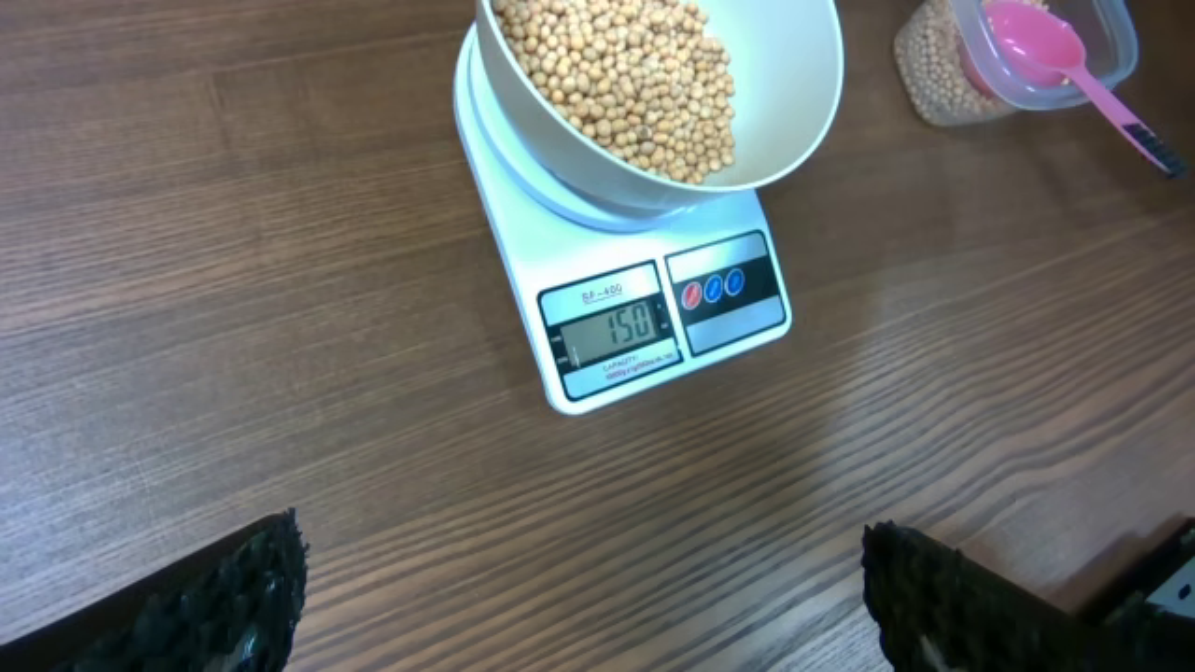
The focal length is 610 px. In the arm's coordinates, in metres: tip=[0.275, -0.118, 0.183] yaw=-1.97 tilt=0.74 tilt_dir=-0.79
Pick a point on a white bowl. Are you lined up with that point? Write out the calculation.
White bowl: at (777, 34)
Going straight down, the gripper lands at: (456, 495)
Offset right in the picture ≈ 0.133 m
Offset up in the picture ≈ 0.224 m
Picture right, in the arm's axes = (cos(yaw), sin(yaw)) = (cos(-1.97), sin(-1.97)) = (-0.389, -0.921)
Picture up, in the arm's axes = (-sin(yaw), cos(yaw)) = (0.921, -0.389)
Move = offset right × picture right + offset up × picture up = 0.133 × (-0.389, -0.921) + 0.224 × (0.921, -0.389) = (0.155, -0.210) m
Goal = tip + move = (0.275, -0.118) + (0.155, -0.210) = (0.430, -0.328) m
Length of the move = √(0.155² + (-0.210)²) = 0.261 m
Lined up (within 0.02 m)? 0.261 ≥ 0.02, so no
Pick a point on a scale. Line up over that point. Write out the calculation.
Scale: at (654, 299)
Going straight down, the gripper lands at: (456, 495)
Offset right in the picture ≈ 0.092 m
Offset up in the picture ≈ 0.098 m
Picture right, in the arm's axes = (cos(yaw), sin(yaw)) = (cos(-1.97), sin(-1.97)) = (-0.389, -0.921)
Picture up, in the arm's axes = (-sin(yaw), cos(yaw)) = (0.921, -0.389)
Move = offset right × picture right + offset up × picture up = 0.092 × (-0.389, -0.921) + 0.098 × (0.921, -0.389) = (0.054, -0.123) m
Goal = tip + move = (0.275, -0.118) + (0.054, -0.123) = (0.329, -0.241) m
Length of the move = √(0.054² + (-0.123)²) = 0.134 m
Lined up already (within 0.02 m)? 0.134 ≥ 0.02, so no
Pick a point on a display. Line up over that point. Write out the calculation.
Display: at (620, 327)
Going straight down, the gripper lands at: (456, 495)
Offset right in the picture ≈ 0.074 m
Offset up in the picture ≈ 0.082 m
Picture right, in the arm's axes = (cos(yaw), sin(yaw)) = (cos(-1.97), sin(-1.97)) = (-0.389, -0.921)
Picture up, in the arm's axes = (-sin(yaw), cos(yaw)) = (0.921, -0.389)
Move = offset right × picture right + offset up × picture up = 0.074 × (-0.389, -0.921) + 0.082 × (0.921, -0.389) = (0.047, -0.100) m
Goal = tip + move = (0.275, -0.118) + (0.047, -0.100) = (0.322, -0.218) m
Length of the move = √(0.047² + (-0.100)²) = 0.110 m
Lined up already (within 0.02 m)? 0.110 ≥ 0.02, so no
